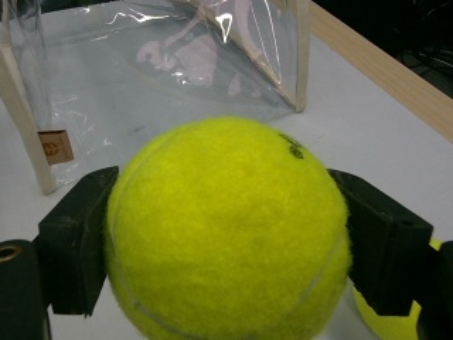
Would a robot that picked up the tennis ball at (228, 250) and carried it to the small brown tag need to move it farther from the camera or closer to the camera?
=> Farther.
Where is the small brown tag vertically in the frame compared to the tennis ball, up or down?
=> Up.
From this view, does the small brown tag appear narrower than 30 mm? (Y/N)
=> Y.
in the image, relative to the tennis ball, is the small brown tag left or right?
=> Left.
